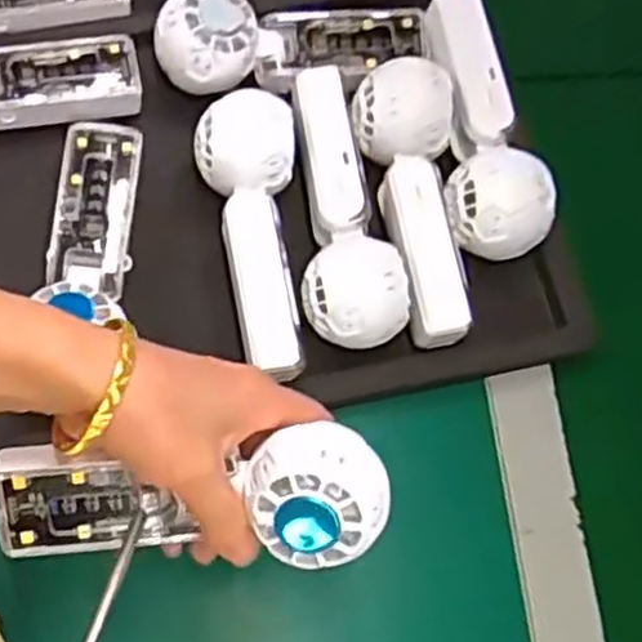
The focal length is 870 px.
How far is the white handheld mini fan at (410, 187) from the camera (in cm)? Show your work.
Opposite edges: (398, 59), (422, 349)
Physical size ≈ 17.3 cm
Size in pixels = √((422 - 398)² + (349 - 59)²) = 291 px
Depth = focal length × physical size / size in pixels = 870 × 17.3 / 291 = 51.7 cm
